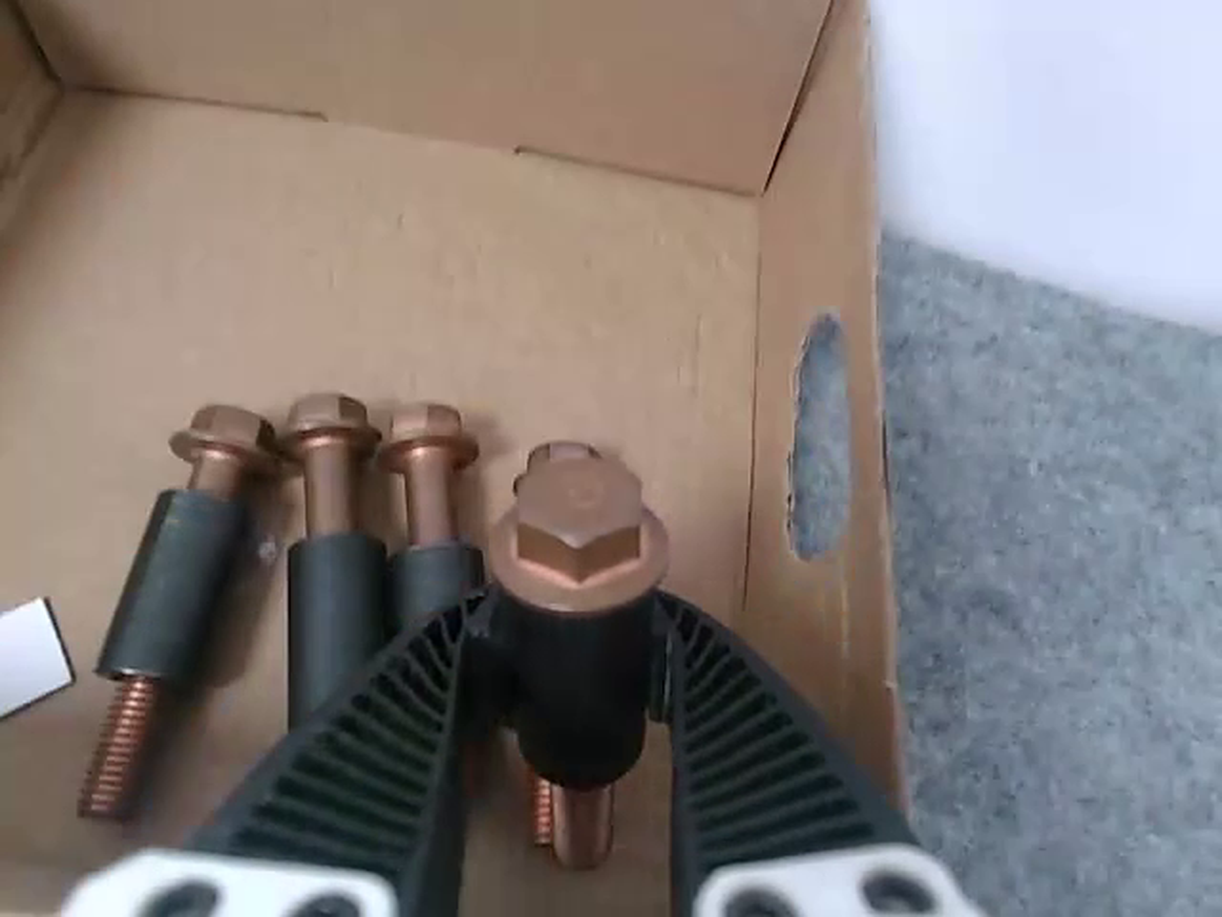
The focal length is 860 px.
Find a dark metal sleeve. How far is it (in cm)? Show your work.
Pixel: (193, 533)
Edge pixels: (144, 673), (208, 493)
Apparent span = sqrt((208 - 144)^2 + (673 - 493)^2) = 191 px
True span ≈ 3.3 cm
Depth = focal length * true span / apparent span = 860 * 3.3 / 191 = 14.9 cm
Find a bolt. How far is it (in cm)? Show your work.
Pixel: (430, 447)
Edge pixels: (408, 527), (441, 405)
Apparent span = sqrt((441 - 408)^2 + (527 - 405)^2) = 126 px
True span ≈ 2.6 cm
Depth = focal length * true span / apparent span = 860 * 2.6 / 126 = 17.7 cm
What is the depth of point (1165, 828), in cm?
17.7
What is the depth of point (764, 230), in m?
0.221
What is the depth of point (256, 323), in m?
0.197
